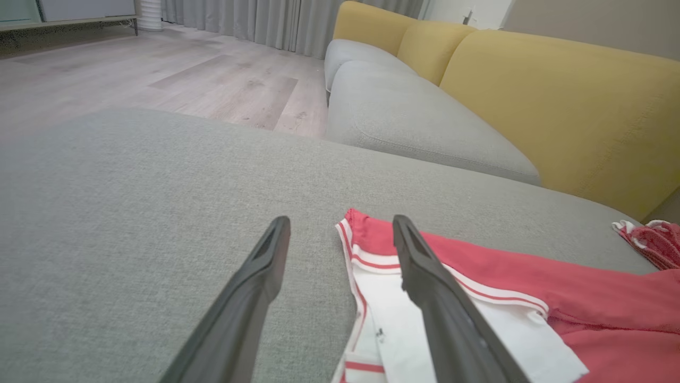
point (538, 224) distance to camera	334 mm
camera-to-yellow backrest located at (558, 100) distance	731 mm
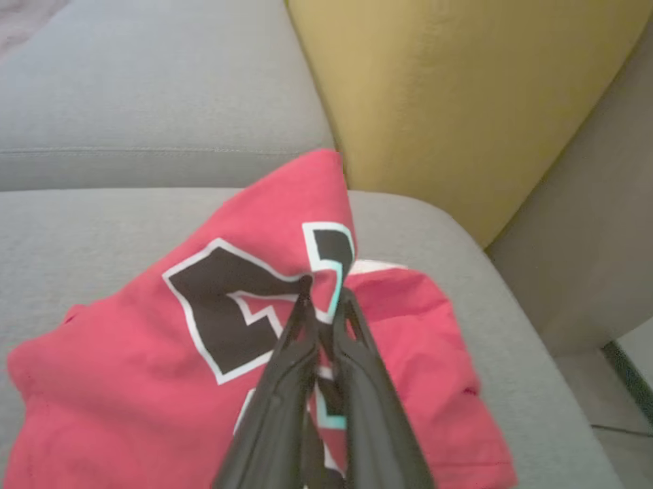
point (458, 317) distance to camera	286 mm
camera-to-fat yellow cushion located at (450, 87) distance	409 mm
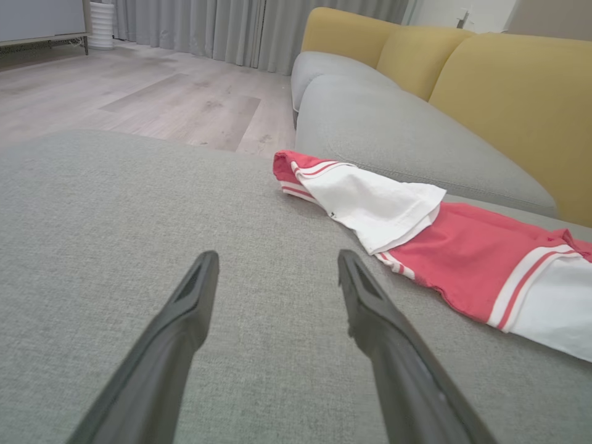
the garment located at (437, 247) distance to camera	262 mm
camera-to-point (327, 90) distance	1103 mm
